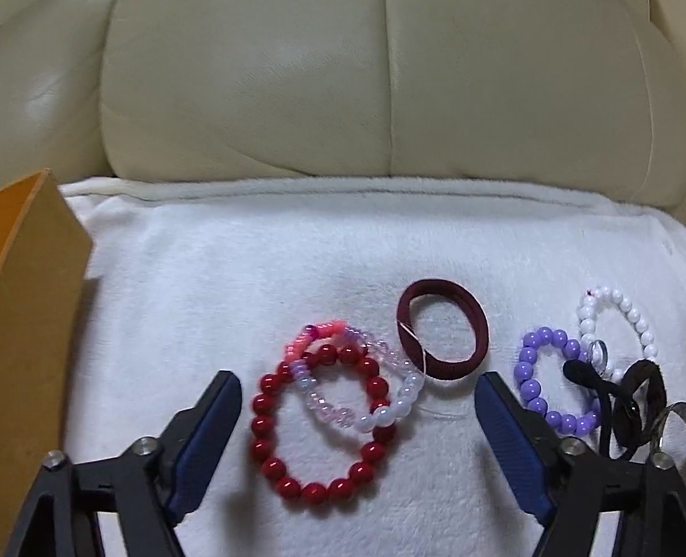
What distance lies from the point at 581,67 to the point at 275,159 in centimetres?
26.0

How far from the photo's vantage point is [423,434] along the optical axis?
0.410 feet

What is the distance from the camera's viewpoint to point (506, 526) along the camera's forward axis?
0.098 m

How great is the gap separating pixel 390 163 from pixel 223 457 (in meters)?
0.199

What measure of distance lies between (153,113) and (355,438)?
25.4 centimetres

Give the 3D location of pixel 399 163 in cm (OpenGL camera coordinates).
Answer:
(3.8, 7.8, -22.5)

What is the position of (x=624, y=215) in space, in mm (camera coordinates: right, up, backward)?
(254, 59, -236)

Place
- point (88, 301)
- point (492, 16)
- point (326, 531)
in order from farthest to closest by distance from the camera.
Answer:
1. point (492, 16)
2. point (88, 301)
3. point (326, 531)

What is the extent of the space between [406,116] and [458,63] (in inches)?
2.18

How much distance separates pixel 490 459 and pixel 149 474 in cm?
12.1

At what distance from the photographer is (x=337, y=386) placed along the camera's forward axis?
0.138 m

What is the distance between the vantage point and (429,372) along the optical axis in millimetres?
139

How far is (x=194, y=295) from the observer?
0.550 ft

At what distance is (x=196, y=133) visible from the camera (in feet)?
0.708

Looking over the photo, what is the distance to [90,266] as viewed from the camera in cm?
17.8

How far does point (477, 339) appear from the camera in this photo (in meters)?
0.150

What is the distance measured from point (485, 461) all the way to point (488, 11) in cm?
28.0

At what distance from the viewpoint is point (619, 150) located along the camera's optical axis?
0.747 ft

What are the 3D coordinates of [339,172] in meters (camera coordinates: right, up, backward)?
(-0.002, 0.072, -0.228)

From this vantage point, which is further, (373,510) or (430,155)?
(430,155)

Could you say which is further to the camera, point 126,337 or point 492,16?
point 492,16

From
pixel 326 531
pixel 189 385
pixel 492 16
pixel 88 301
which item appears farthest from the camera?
pixel 492 16

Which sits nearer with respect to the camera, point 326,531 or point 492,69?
point 326,531
